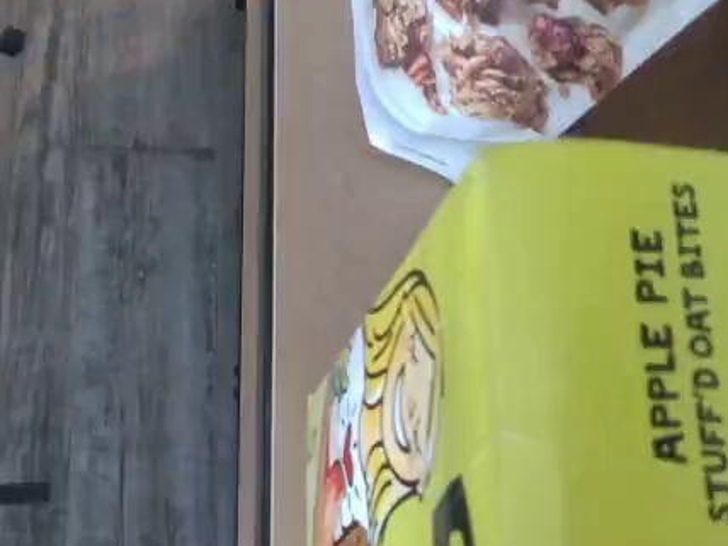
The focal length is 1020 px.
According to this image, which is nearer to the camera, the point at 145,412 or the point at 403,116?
the point at 403,116

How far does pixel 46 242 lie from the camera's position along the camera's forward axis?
1.021 meters

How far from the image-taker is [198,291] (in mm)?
1024

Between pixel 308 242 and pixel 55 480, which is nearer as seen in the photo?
pixel 308 242

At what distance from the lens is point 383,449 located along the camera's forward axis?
0.171 metres

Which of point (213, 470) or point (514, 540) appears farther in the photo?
point (213, 470)

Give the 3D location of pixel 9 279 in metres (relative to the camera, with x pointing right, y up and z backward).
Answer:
(-0.345, -0.007, -1.003)

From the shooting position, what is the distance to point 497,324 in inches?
4.74

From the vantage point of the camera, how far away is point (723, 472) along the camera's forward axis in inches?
4.53

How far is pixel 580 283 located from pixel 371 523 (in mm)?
74

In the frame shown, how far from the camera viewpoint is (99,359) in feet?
3.239

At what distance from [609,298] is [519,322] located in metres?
0.011

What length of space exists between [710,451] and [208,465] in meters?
0.886

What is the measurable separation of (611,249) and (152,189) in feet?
3.173

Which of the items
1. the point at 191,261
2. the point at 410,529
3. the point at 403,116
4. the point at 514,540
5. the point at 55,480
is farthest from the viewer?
the point at 191,261

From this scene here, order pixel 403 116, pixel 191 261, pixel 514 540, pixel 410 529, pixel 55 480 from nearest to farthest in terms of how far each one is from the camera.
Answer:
pixel 514 540 → pixel 410 529 → pixel 403 116 → pixel 55 480 → pixel 191 261

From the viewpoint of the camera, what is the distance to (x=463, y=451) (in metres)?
0.125

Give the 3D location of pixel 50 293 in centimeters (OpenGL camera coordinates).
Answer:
(-30.6, -2.0, -100.3)

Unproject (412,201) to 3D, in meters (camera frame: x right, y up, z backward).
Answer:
(0.014, 0.020, -0.292)

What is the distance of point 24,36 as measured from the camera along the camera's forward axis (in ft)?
3.597

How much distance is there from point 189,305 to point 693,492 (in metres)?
0.928

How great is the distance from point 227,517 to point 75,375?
19.9 centimetres

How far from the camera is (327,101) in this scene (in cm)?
29.9
